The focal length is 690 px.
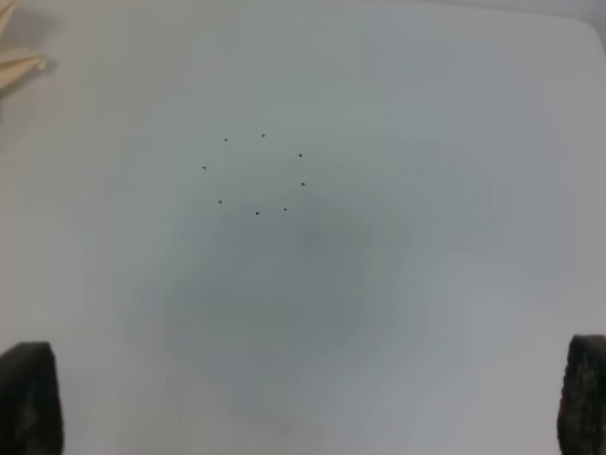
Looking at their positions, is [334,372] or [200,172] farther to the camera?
[200,172]

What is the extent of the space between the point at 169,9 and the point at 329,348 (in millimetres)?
394

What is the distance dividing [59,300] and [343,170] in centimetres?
22.6

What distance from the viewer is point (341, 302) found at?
1.464 ft

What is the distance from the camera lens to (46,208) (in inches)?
18.95

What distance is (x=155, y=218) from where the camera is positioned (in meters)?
0.482

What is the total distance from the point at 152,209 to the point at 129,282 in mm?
65

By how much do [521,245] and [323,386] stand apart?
0.184m

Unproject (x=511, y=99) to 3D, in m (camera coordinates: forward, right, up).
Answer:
(0.603, 0.179, 0.110)

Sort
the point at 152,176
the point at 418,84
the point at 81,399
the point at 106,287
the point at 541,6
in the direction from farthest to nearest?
the point at 541,6 > the point at 418,84 > the point at 152,176 > the point at 106,287 > the point at 81,399

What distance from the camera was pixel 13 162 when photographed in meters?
0.508

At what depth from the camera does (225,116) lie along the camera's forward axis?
22.05 inches

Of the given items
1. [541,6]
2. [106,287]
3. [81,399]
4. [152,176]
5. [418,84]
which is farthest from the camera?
[541,6]

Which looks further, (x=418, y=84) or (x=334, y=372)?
(x=418, y=84)

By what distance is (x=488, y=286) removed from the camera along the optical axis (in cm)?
46.5

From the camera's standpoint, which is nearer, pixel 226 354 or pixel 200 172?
pixel 226 354

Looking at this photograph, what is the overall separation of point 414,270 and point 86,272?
0.216 metres

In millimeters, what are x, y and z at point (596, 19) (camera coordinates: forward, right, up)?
(711, 297, 211)

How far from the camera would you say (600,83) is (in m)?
0.626

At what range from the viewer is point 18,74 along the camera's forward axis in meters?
0.571

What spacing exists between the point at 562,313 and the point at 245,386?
0.210 meters

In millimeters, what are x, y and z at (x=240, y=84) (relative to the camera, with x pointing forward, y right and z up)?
(590, -54, 122)

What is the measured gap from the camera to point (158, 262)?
1.499ft
